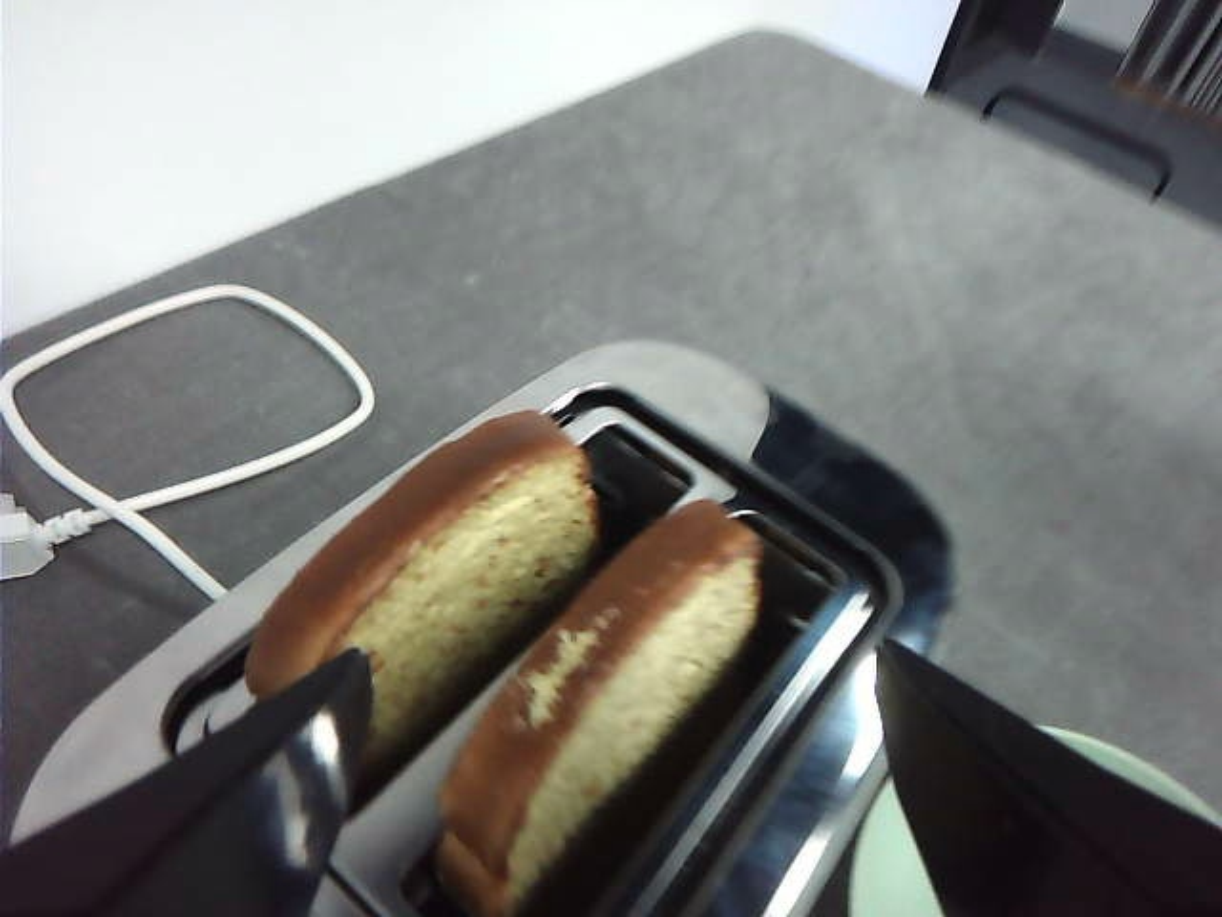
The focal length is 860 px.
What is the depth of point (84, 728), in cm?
20.0
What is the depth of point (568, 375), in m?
0.296
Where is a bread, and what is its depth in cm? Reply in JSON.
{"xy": [646, 639], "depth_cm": 18.8}
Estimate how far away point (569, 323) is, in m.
0.600
